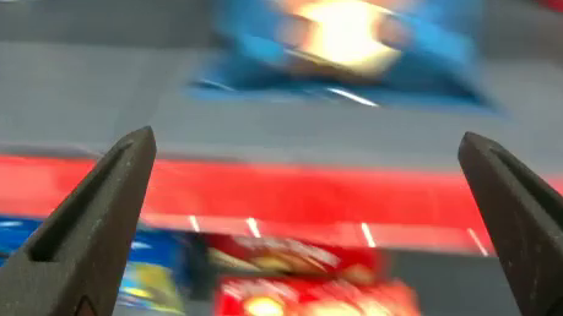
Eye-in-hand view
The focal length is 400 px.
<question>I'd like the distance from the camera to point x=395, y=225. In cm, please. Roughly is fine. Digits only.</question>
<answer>25</answer>
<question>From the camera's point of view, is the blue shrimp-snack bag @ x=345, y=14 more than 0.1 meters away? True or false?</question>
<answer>True</answer>
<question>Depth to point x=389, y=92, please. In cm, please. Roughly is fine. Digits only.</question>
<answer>29</answer>
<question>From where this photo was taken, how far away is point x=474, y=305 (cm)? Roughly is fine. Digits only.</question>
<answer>59</answer>
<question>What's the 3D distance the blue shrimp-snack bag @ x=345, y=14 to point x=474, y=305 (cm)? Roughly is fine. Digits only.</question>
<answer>52</answer>
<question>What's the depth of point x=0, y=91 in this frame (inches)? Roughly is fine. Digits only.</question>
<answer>12</answer>
